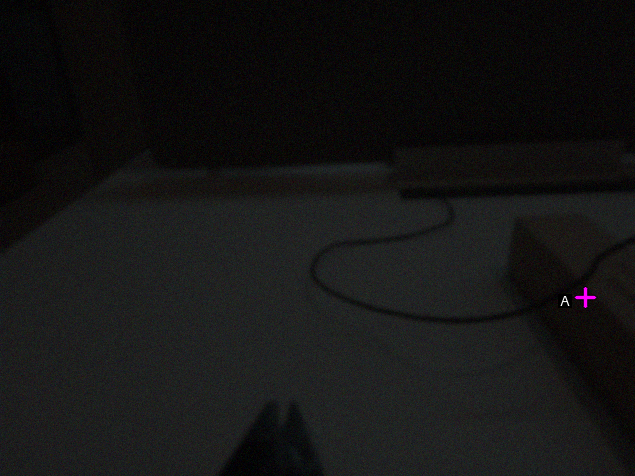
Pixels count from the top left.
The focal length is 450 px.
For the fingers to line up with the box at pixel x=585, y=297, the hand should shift 19.4 cm to the right.
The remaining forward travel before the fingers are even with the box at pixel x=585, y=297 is 20.2 cm.
